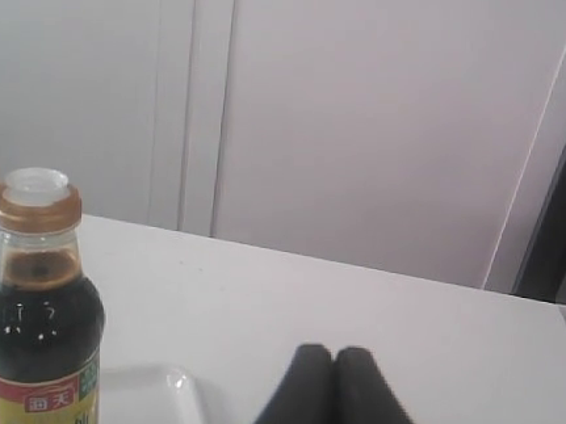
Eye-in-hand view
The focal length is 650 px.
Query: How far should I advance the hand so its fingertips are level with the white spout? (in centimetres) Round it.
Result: about 22 centimeters
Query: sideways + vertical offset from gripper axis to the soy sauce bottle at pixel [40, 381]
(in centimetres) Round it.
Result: 16 centimeters to the left, then 13 centimeters down
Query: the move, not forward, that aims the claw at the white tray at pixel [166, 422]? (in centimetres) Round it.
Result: 13 centimeters to the left, then 26 centimeters down
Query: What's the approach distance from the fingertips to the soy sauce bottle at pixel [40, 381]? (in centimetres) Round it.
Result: about 20 centimeters
